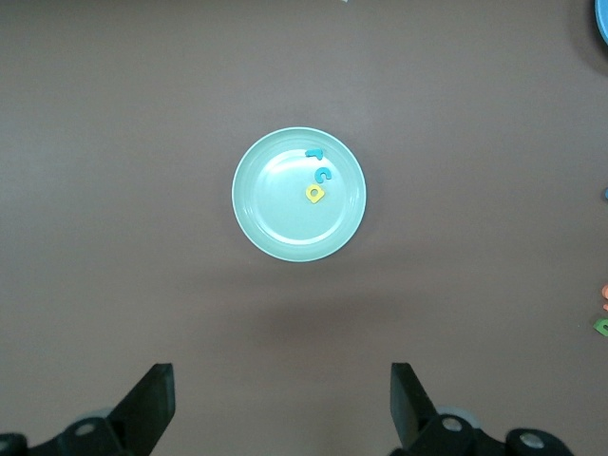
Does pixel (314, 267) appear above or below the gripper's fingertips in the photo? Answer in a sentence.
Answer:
Pixel (314, 267) appears above the gripper's fingertips in the photo.
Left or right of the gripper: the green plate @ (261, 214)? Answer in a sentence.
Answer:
The lateral correction needed for the green plate is to the left.
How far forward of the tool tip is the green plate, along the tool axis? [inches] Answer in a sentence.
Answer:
Counting only the direction the gripper points, the green plate is ahead of the jaw tips by 16.0 in.
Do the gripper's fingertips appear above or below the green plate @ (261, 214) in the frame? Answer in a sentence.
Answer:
In the frame, the gripper's fingertips are below the green plate @ (261, 214).
